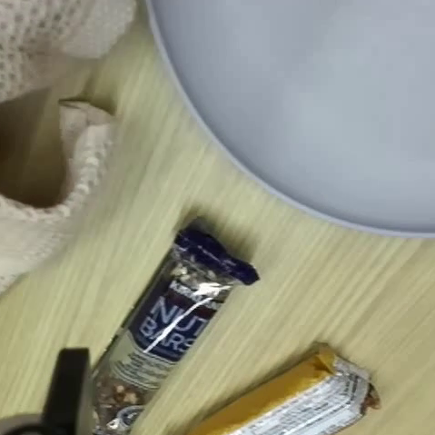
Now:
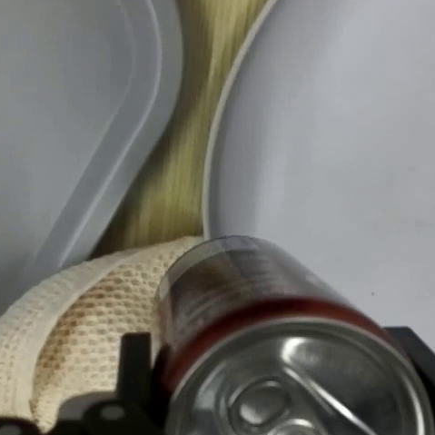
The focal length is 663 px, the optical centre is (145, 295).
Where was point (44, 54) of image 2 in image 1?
out of view
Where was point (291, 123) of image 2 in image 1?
out of view
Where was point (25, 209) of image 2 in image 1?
out of view
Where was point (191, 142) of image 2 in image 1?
out of view
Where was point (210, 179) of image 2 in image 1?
out of view
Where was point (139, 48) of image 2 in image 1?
out of view
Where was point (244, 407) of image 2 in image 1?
out of view
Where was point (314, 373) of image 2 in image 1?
out of view
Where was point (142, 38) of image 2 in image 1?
out of view
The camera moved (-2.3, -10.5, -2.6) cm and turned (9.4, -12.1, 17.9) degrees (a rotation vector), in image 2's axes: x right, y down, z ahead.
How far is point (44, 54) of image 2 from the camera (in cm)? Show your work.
In image 1: out of view, so can't triangulate
Depth by eye ≈ 26.6 cm
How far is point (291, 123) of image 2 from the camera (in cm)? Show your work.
In image 1: out of view, so can't triangulate
Depth by eye ≈ 26.7 cm
